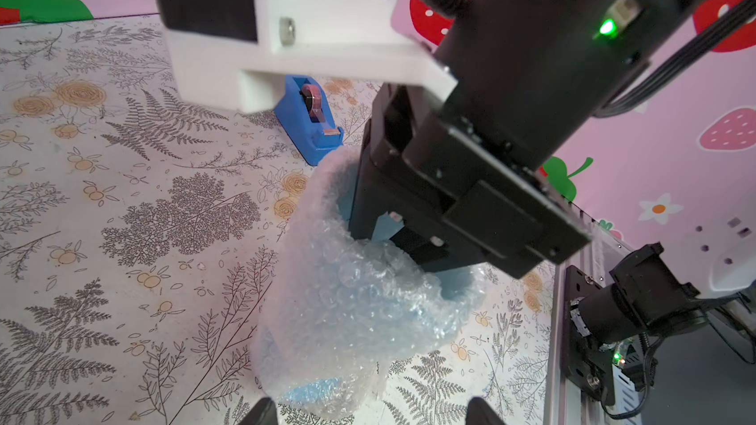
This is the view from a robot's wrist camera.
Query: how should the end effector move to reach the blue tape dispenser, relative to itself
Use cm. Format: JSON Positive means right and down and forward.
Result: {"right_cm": -8.3, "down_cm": -4.0, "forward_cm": 33.2}
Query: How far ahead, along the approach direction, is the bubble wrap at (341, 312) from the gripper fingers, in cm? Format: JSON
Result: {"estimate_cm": 3.7}
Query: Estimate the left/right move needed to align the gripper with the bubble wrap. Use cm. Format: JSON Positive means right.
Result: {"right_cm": -1.5}
